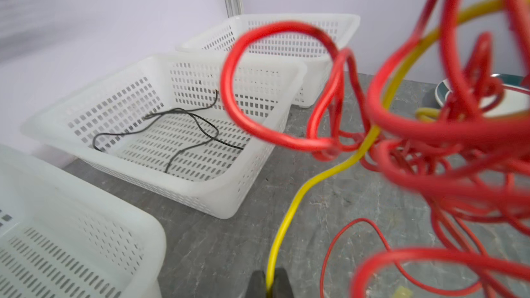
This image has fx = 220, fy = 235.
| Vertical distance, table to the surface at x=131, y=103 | 0.051 meters |
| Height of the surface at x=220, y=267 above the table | 0.000 meters |
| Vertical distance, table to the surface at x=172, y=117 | 0.000 meters |
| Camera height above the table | 0.236 meters |
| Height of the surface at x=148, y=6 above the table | 0.163 meters |
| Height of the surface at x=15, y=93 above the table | 0.111 meters |
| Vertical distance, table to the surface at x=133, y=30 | 0.133 meters |
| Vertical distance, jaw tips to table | 0.135 meters |
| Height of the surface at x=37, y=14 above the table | 0.194 meters |
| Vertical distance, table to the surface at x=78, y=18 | 0.175 meters |
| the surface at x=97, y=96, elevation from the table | 0.086 meters |
